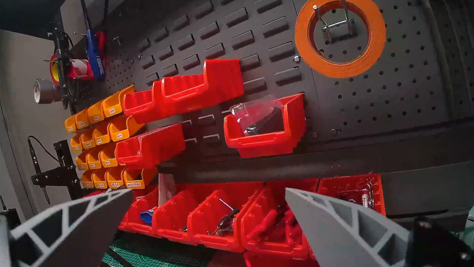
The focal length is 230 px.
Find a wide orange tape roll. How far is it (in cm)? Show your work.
Position in the image: (326, 0)
Edge pixels: (295, 32), (385, 32)
Span in pixels = 385 - 295 = 90 px
Actual span ≈ 11.3 cm
Distance from the camera = focal length · actual span / span in pixels = 230 · 11.3 / 90 = 28.9 cm
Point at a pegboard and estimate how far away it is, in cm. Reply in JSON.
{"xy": [228, 0], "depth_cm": 47.0}
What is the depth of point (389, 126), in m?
0.36
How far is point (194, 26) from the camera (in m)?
0.53
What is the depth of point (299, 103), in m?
0.40
